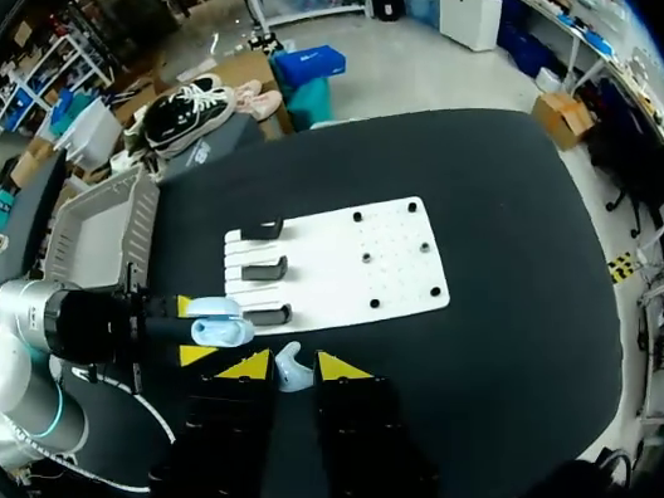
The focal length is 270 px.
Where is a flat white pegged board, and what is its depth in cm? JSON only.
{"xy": [365, 265], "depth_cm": 33.4}
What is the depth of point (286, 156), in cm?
43.9
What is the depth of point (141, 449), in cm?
31.2
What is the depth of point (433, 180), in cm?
35.9
